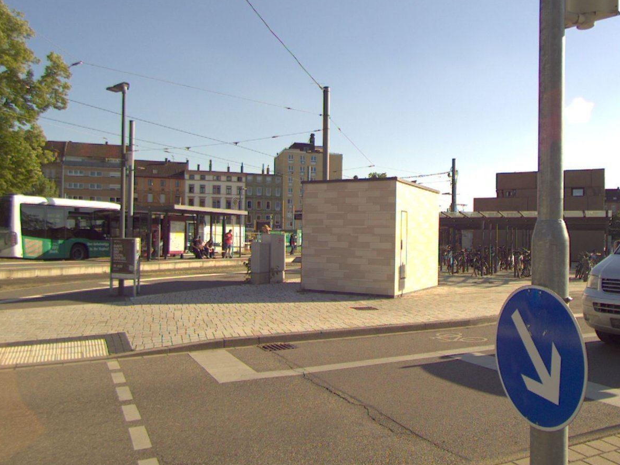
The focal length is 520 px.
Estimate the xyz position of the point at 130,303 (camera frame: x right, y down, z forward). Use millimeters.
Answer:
(-3381, 1304, 10012)

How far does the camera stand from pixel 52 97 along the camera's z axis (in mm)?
48743

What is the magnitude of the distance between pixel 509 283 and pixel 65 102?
5349 centimetres

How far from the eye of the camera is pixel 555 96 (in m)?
2.14

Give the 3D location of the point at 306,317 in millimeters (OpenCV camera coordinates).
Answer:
(-45, 1387, 8865)

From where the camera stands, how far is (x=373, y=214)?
42.4ft

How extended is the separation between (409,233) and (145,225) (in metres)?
17.9

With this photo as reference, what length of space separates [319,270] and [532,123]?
1155 cm

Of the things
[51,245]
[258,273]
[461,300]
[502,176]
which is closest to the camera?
[461,300]

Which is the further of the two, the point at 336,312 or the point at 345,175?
the point at 345,175

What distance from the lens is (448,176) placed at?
36.8 m

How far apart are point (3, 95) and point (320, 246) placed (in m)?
39.1

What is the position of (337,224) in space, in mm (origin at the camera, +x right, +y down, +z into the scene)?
(723, -191, 13432)

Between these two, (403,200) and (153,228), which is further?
(153,228)

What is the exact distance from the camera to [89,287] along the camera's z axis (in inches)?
485

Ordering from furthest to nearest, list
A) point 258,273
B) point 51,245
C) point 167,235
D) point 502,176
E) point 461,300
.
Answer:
point 502,176, point 167,235, point 51,245, point 258,273, point 461,300

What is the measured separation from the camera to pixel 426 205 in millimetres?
15054

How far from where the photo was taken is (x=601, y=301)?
22.5ft

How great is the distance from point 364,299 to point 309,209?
3227mm

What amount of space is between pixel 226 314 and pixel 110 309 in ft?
7.29

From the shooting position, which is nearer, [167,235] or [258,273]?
[258,273]

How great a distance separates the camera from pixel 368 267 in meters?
13.0

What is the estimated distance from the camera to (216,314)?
9029 mm
